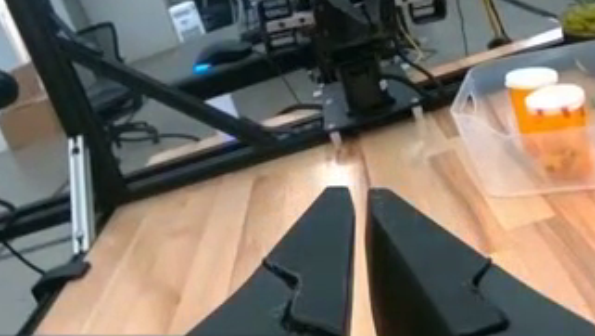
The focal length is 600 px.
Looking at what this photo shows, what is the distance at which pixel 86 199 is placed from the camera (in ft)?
2.480

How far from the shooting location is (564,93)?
0.490 m

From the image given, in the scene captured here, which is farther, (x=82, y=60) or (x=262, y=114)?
(x=262, y=114)

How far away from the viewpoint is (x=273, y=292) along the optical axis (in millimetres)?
69

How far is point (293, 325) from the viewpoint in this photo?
0.202 feet

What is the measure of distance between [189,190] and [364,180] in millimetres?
251

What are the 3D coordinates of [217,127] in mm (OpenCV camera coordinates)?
(-104, -54, 790)

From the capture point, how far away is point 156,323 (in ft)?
1.713

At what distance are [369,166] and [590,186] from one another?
9.68 inches

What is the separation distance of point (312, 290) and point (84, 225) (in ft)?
2.351

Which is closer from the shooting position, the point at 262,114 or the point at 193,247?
the point at 193,247

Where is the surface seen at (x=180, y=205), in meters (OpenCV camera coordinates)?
(-0.142, 0.044, 0.745)

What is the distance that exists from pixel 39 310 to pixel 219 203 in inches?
8.47

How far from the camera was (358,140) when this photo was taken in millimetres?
749

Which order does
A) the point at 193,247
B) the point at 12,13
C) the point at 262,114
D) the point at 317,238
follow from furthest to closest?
the point at 262,114 > the point at 12,13 > the point at 193,247 > the point at 317,238

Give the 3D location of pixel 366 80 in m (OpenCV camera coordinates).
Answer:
(0.087, -0.110, 0.750)

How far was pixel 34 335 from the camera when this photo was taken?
1.877 ft

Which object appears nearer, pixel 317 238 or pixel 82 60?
pixel 317 238

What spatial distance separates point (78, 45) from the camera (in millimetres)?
748

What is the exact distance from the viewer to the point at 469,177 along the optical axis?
56.7cm

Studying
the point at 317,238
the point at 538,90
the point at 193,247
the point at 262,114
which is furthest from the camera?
the point at 262,114

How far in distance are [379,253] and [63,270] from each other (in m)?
0.644

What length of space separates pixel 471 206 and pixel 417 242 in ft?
1.497
